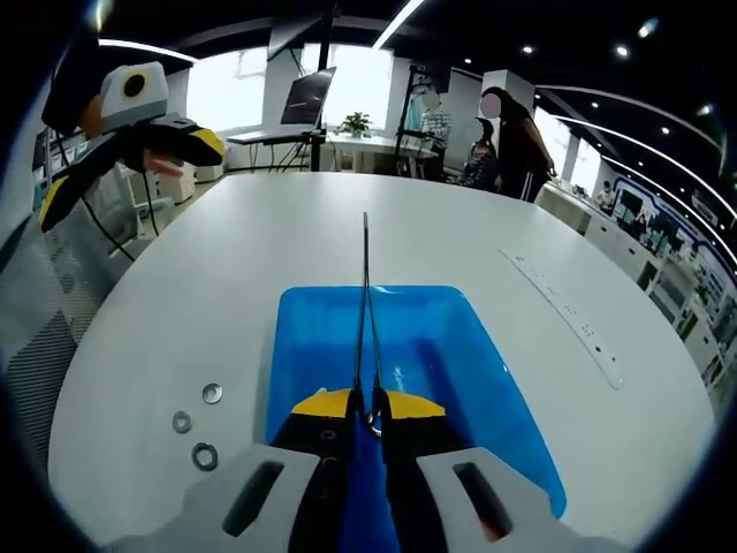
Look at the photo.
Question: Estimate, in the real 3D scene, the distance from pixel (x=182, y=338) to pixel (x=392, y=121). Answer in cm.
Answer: 443.6 centimeters

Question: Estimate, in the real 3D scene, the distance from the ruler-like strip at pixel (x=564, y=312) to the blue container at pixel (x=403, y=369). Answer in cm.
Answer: 24.9 centimeters

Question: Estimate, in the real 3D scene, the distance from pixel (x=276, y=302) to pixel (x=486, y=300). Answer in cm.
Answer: 21.9 centimeters

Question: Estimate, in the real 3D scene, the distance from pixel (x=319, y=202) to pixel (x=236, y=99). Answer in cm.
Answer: 446.4 centimeters

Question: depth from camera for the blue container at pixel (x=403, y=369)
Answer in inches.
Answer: 6.6 inches

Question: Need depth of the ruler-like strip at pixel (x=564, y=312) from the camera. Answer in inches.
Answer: 9.7 inches

